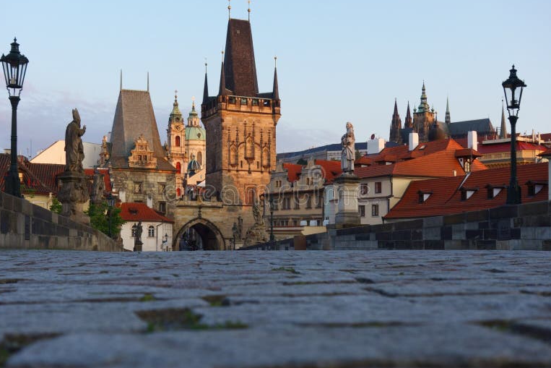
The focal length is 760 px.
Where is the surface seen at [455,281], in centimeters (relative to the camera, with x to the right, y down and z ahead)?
(110, 60, 468)

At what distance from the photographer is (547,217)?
12688 mm

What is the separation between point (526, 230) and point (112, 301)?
36.3 feet

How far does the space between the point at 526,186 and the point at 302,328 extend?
149 feet

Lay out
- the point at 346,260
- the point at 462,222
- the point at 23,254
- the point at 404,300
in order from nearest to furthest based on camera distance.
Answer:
the point at 404,300, the point at 346,260, the point at 23,254, the point at 462,222

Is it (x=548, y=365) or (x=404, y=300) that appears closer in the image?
(x=548, y=365)

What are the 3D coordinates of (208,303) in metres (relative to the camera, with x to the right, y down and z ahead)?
(-0.30, 0.53, 3.41)

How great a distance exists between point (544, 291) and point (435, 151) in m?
67.0

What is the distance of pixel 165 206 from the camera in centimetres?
7969

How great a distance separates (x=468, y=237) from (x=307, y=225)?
53.4m

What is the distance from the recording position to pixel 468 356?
180 centimetres

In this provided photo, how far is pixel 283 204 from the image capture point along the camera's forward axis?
257ft

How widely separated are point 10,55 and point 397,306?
1404cm

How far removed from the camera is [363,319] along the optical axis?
2617 millimetres

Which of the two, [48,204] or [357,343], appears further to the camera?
[48,204]

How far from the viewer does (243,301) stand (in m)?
3.39

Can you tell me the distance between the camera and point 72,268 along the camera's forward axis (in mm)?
6740

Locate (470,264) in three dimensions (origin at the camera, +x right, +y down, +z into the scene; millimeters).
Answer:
(1767, 726, 6919)

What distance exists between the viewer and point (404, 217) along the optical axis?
51.8m

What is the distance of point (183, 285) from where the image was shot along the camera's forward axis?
447cm

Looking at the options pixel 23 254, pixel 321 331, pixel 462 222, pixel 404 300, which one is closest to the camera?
pixel 321 331

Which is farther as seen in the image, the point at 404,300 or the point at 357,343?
the point at 404,300

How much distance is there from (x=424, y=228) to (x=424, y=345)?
14.9 metres
